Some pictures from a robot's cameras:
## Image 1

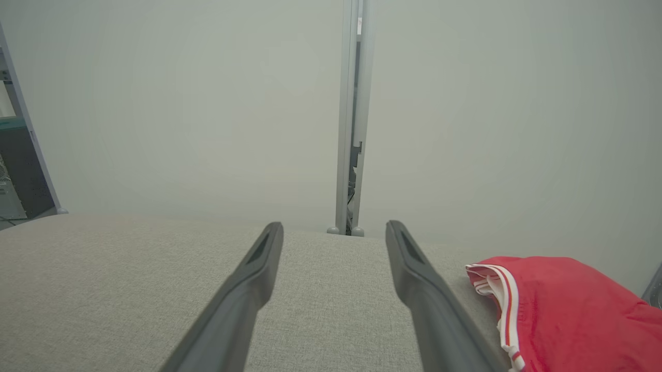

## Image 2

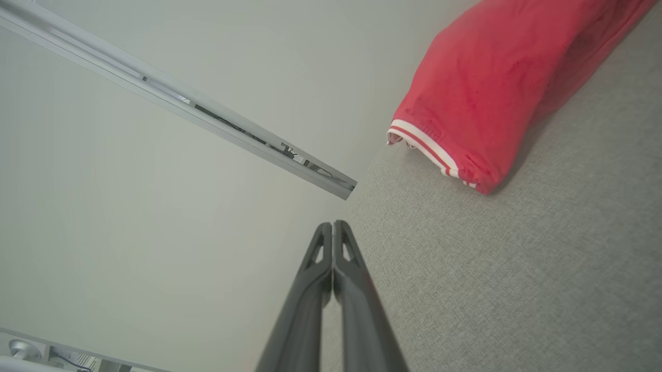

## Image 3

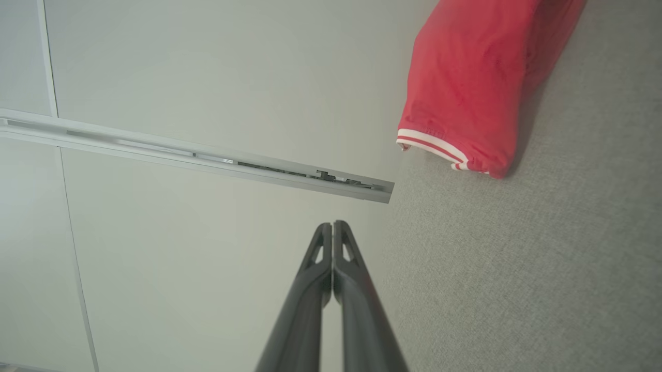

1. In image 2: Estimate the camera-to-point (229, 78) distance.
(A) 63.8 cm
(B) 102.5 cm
(A) 63.8 cm
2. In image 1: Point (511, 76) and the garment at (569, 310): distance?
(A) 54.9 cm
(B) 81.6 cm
(A) 54.9 cm
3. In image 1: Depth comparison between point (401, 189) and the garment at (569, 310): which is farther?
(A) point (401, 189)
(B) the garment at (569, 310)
(A) point (401, 189)
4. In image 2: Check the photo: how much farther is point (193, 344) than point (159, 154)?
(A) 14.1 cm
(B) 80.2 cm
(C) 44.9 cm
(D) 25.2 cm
(D) 25.2 cm
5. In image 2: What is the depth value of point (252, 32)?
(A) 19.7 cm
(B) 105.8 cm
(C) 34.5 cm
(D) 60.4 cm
(D) 60.4 cm
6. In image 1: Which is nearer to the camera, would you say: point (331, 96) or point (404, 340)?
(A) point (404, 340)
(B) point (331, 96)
(A) point (404, 340)
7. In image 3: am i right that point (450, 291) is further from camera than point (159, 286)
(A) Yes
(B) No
(B) No
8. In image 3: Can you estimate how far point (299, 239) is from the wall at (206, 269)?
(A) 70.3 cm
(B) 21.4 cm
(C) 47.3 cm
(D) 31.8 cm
(D) 31.8 cm
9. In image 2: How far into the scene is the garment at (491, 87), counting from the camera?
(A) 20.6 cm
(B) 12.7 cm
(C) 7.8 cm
(A) 20.6 cm
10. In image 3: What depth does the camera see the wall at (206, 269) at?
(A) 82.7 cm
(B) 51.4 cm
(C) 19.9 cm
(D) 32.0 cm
(A) 82.7 cm
